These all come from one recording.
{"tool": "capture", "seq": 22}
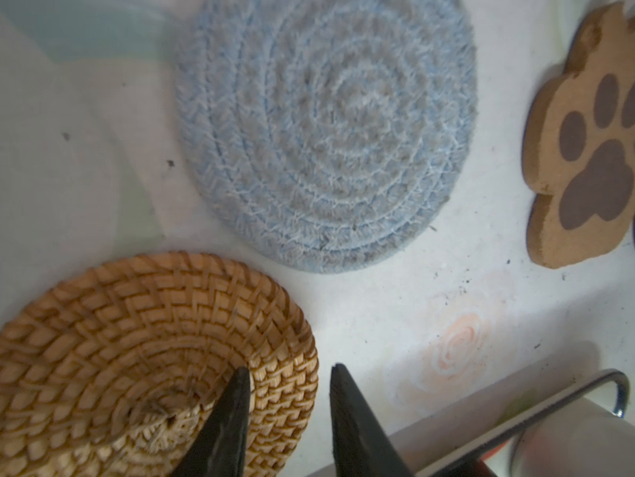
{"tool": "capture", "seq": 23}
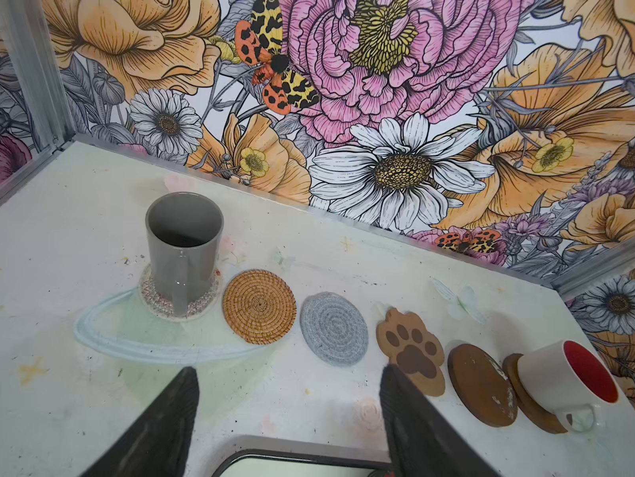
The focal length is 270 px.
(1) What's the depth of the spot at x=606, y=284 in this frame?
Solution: 71.7 centimeters.
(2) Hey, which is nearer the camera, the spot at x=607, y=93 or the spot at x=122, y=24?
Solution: The spot at x=122, y=24.
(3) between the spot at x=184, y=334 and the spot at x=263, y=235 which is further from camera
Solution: The spot at x=263, y=235.
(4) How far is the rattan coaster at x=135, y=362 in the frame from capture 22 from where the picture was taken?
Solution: 7.5 centimeters.
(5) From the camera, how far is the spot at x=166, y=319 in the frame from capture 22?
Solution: 7.7 centimeters.
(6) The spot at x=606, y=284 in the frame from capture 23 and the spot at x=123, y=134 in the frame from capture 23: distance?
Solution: 112.5 centimeters.
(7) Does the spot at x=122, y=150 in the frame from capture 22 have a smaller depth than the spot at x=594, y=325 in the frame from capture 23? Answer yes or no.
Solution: Yes.
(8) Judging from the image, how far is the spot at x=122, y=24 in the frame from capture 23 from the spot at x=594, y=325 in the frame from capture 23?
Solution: 112.3 centimeters.
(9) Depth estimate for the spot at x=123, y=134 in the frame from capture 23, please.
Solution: 47.7 centimeters.
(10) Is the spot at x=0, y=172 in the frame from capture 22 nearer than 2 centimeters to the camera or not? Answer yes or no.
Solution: No.
